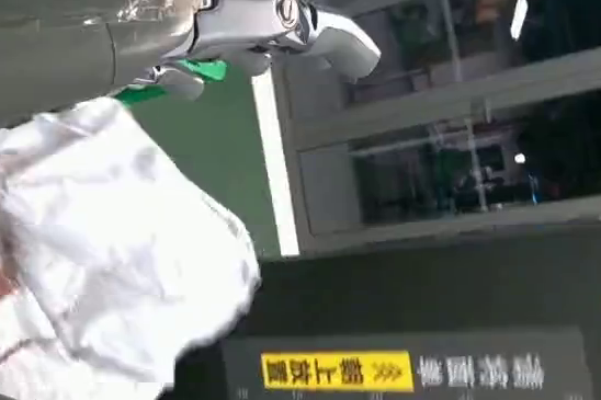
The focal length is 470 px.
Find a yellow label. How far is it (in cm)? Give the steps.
Pixel: (317, 370)
Opposite edges: (262, 371), (411, 371)
Size in pixels = 411 - 262 = 149 px
Actual size ~ 9.1 cm
Distance from the camera = focal length * actual size / size in pixels = 470 * 9.1 / 149 = 28.7 cm
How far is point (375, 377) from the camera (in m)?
0.270
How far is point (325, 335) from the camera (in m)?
0.283
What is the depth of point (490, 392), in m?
0.246
